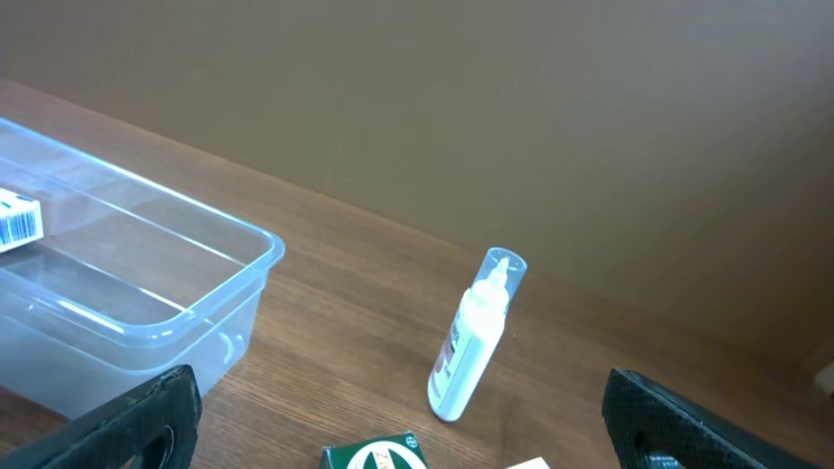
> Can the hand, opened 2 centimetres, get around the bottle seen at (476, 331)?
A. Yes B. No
B
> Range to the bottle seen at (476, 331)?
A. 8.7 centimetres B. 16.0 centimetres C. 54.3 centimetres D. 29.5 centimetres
D
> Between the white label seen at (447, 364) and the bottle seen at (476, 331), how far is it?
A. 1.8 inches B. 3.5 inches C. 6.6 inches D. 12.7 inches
A
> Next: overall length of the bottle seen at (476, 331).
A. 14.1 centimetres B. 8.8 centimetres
A
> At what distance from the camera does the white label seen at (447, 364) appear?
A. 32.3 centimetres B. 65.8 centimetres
A
